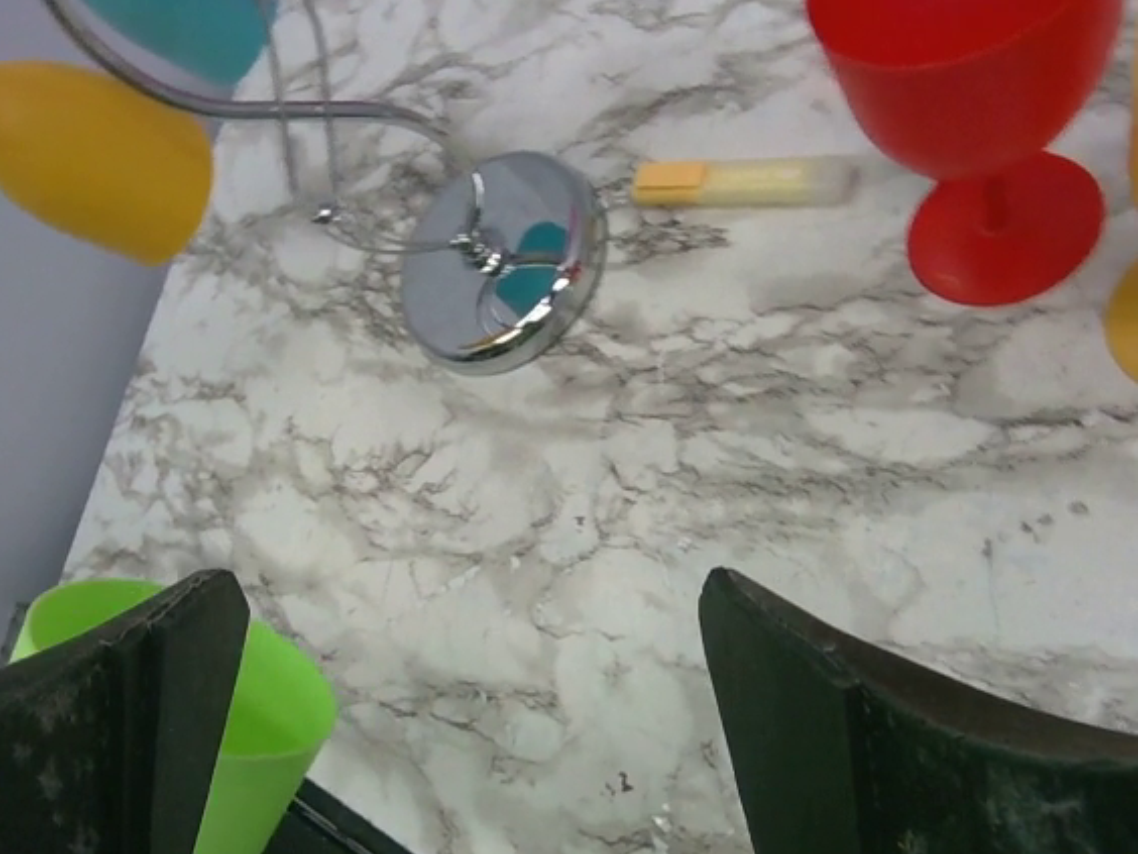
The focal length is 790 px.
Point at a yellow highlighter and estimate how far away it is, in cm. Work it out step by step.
Location: (781, 182)
Edges: (634, 185), (854, 180)
Span in pixels = √((854 − 634)² + (185 − 180)²) = 220 px
Physical span ≈ 11.5 cm
Depth = focal length × physical span / span in pixels = 790 × 11.5 / 220 = 41.3 cm
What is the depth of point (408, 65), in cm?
61.6
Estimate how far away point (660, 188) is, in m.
0.439
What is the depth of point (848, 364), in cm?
37.5
